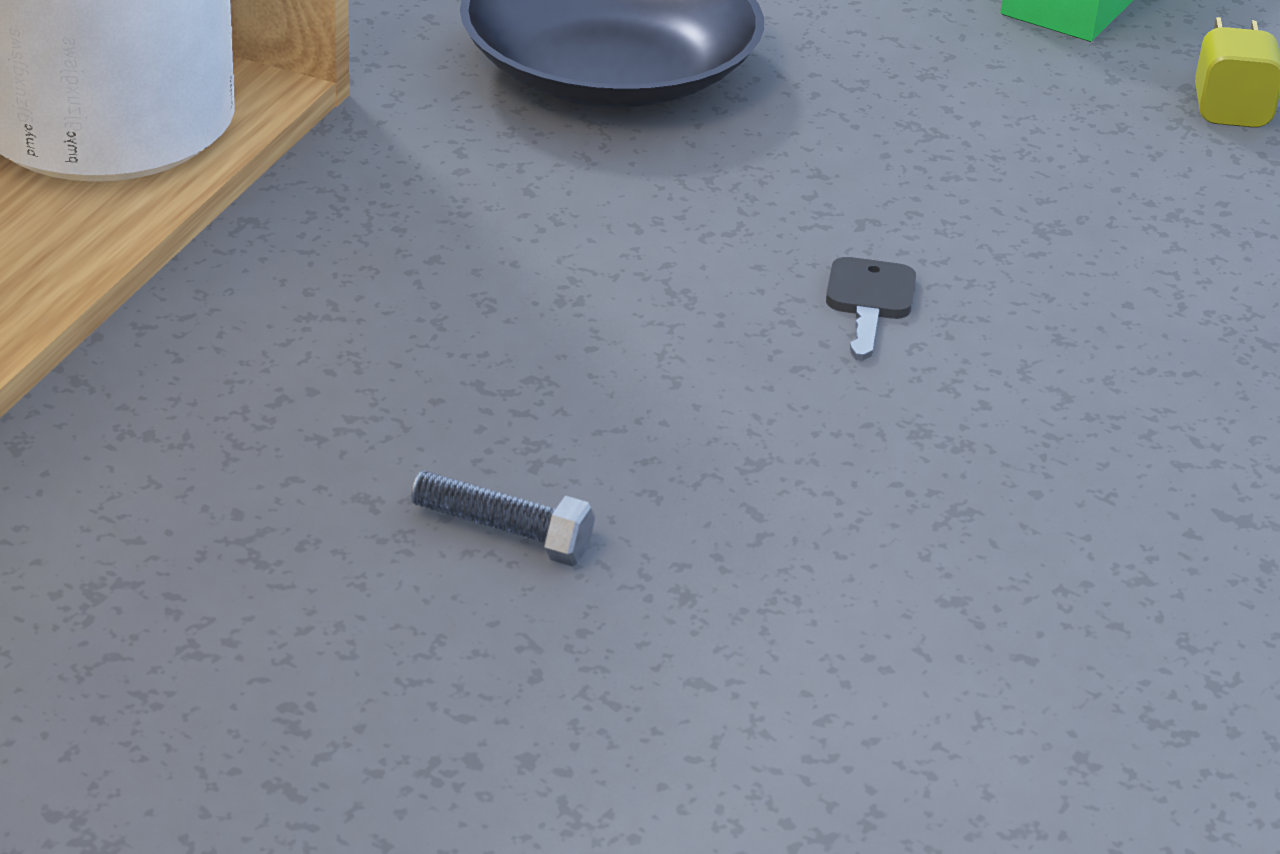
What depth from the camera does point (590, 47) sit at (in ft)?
3.068

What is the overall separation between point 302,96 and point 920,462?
10.35 inches

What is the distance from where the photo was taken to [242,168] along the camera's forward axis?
84.7cm

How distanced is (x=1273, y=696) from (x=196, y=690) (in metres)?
0.275

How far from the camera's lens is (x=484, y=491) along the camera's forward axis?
0.714 metres

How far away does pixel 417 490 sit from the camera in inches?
28.22

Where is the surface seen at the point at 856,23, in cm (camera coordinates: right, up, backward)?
(7.9, 14.8, -96.9)

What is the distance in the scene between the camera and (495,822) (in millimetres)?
631

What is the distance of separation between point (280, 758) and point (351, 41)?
0.365 meters

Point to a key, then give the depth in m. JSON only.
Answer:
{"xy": [870, 295], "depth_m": 0.817}

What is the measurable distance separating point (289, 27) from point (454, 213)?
0.097 m

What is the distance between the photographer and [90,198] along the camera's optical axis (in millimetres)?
827

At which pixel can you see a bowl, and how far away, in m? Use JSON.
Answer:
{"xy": [615, 45], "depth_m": 0.937}

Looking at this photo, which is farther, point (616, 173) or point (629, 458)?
point (616, 173)

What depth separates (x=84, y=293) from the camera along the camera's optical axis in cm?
78.5

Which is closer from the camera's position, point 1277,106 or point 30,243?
point 30,243

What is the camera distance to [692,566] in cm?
71.2

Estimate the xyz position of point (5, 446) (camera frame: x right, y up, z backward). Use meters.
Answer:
(-0.177, -0.005, -0.738)

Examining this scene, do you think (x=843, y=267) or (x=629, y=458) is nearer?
(x=629, y=458)
